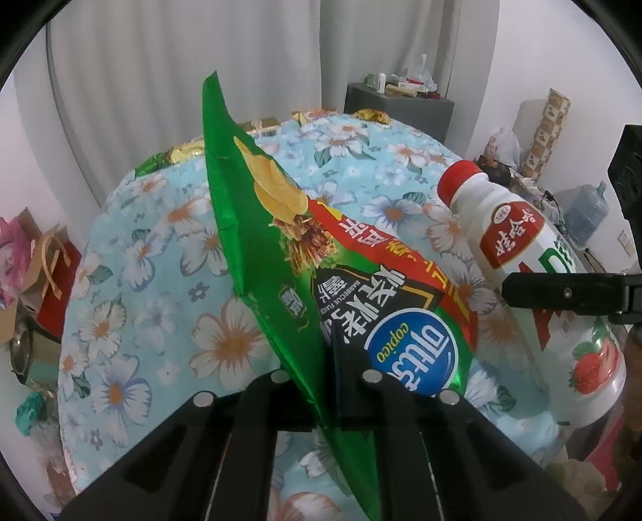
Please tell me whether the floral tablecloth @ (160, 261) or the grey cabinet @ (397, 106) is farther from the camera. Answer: The grey cabinet is the farther one.
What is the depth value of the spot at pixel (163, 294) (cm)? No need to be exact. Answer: 16cm, roughly.
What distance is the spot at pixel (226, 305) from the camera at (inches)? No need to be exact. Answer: Maybe 6in.
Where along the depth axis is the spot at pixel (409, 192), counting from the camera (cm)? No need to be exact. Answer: It's 24cm away.
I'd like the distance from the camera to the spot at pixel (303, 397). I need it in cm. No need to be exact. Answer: Depth: 8cm.
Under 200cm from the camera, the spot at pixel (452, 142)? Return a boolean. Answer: true
